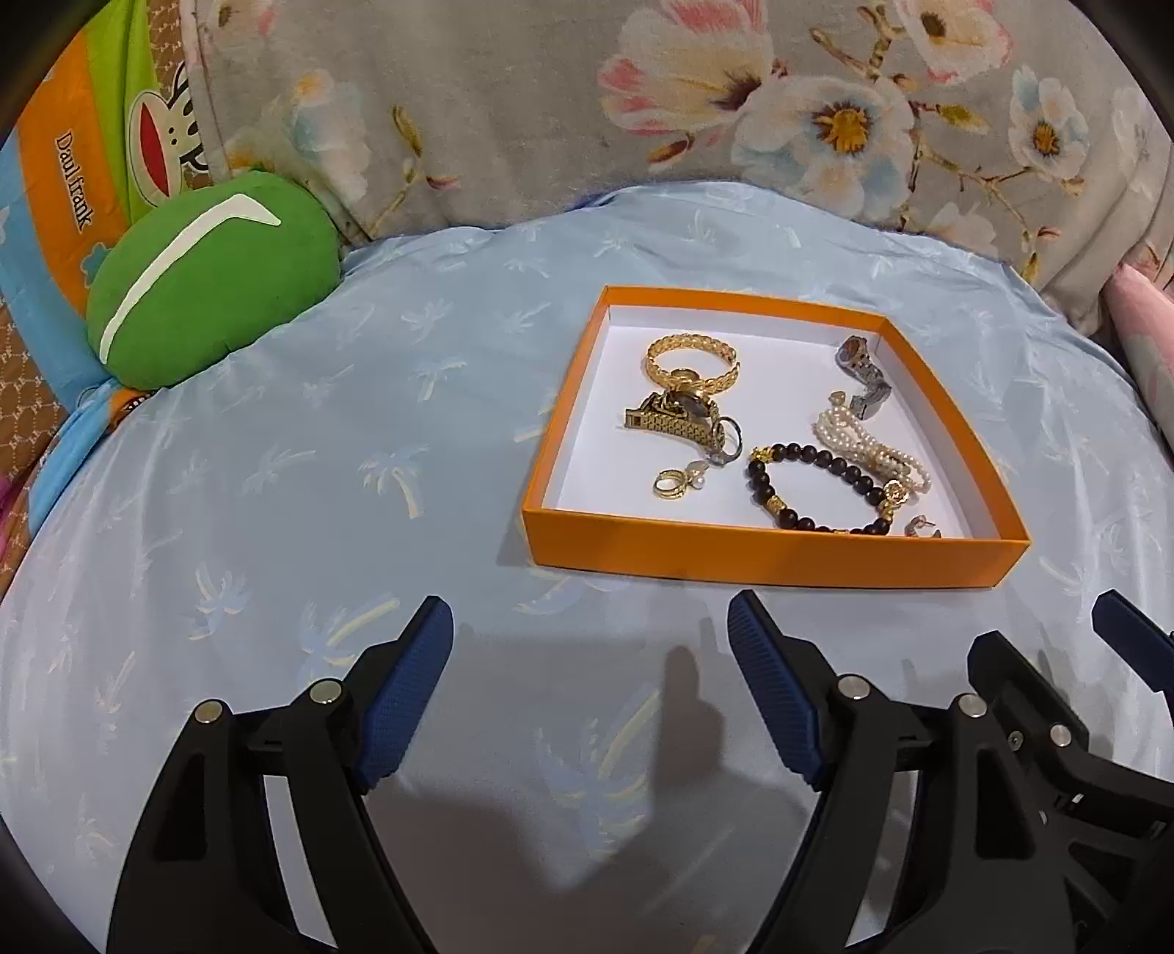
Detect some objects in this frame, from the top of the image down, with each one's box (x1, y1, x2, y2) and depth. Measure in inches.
1. orange box: [522, 287, 1030, 589]; 7.4 in
2. gold bangle: [644, 334, 740, 395]; 9.4 in
3. pearl bracelet: [813, 391, 930, 495]; 8.1 in
4. dark beaded bracelet: [747, 443, 907, 536]; 6.8 in

